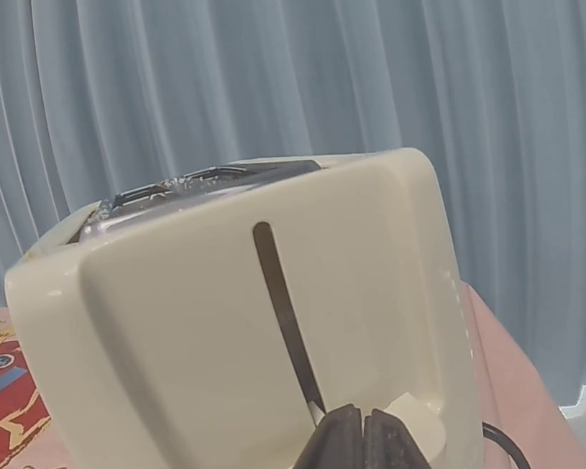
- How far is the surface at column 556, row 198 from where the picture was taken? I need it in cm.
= 71.4
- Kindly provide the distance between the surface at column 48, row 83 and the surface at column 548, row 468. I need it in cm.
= 140.2
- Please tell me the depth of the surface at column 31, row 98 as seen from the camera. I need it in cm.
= 105.9
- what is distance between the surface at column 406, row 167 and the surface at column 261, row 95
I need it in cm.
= 81.9
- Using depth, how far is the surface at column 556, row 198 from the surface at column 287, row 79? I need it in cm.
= 67.4
